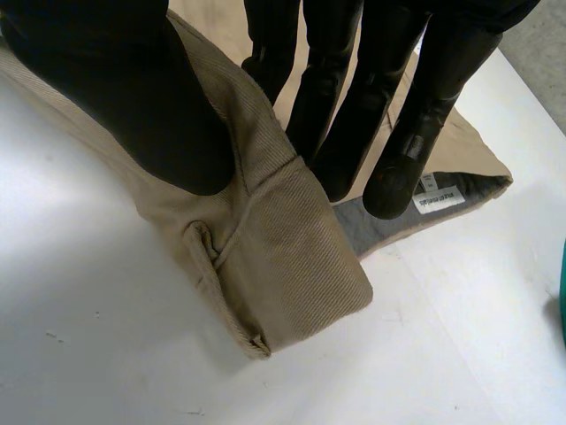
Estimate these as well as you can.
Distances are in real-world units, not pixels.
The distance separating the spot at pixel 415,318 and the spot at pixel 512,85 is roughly 51.5 cm.
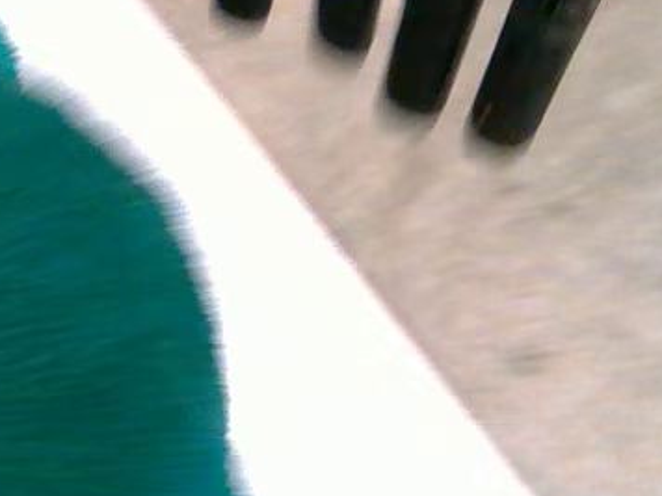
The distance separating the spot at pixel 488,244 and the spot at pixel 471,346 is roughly 8.6 cm.
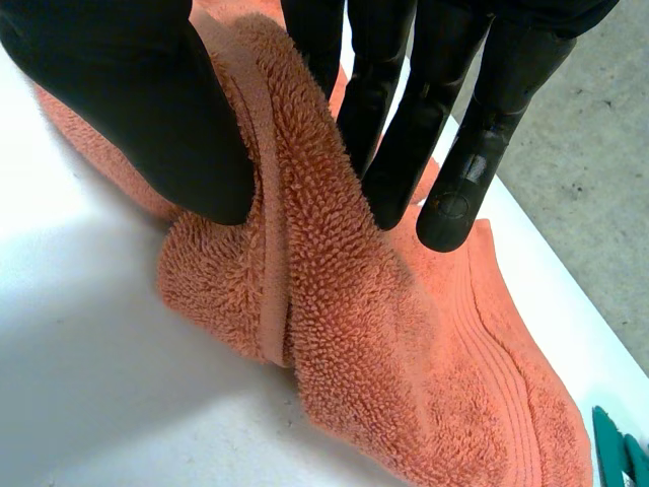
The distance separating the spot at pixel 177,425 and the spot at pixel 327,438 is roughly 6.2 cm.
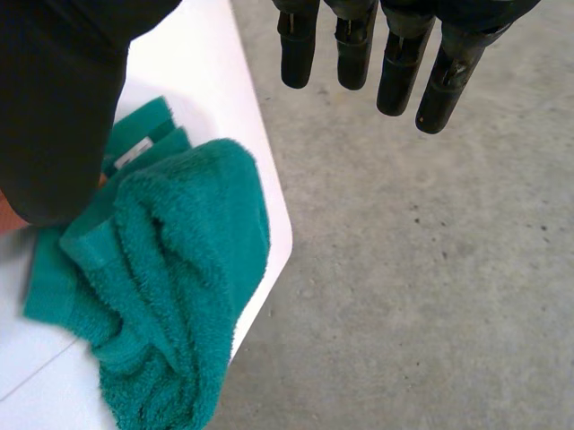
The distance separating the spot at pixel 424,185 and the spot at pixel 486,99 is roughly 14.5 cm.
